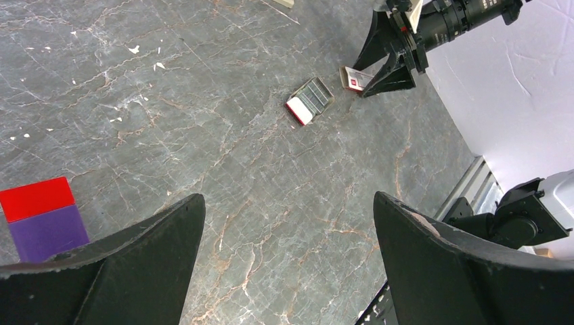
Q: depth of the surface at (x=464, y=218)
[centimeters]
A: 47.0
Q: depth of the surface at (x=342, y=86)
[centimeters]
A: 45.2
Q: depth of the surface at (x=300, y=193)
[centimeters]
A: 33.1
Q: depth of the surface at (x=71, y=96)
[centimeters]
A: 23.0
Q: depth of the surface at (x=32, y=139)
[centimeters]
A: 20.6
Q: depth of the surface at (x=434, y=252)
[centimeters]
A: 8.6
